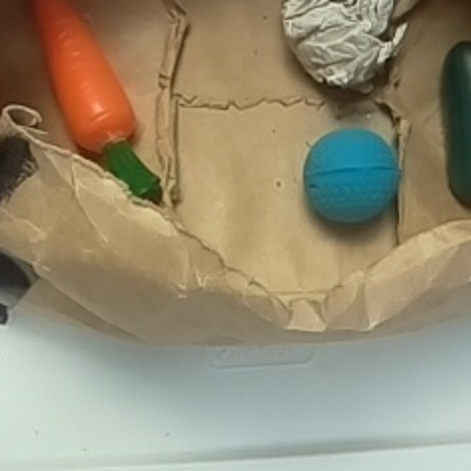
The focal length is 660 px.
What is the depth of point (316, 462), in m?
0.287
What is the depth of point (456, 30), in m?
0.299
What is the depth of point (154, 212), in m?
0.169
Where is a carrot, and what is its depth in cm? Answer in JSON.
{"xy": [84, 78], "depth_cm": 27.9}
